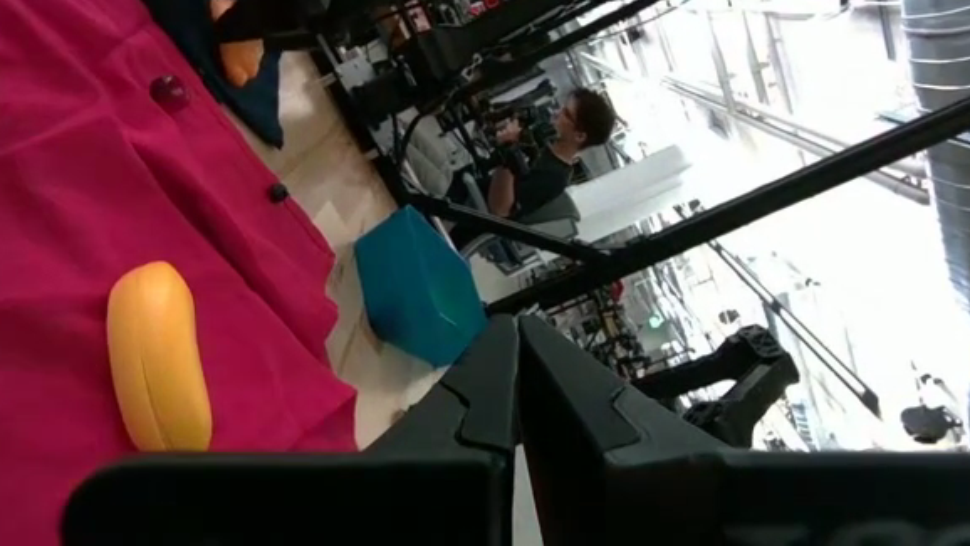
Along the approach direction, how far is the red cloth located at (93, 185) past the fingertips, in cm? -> approximately 15.5 cm
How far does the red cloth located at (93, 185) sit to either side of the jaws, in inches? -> 7.6 in to the left
